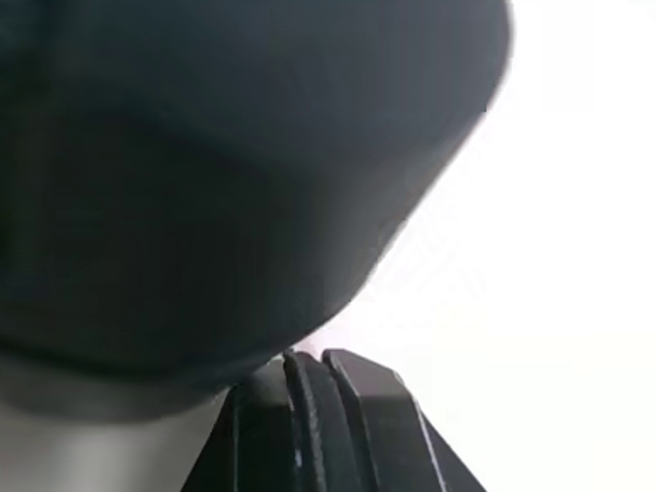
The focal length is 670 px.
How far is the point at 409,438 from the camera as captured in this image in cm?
6.5

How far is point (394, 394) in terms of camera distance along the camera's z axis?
0.230 feet

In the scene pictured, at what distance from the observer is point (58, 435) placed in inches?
3.23

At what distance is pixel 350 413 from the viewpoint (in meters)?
0.07

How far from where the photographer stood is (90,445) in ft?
0.27

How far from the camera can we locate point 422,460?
0.06 m
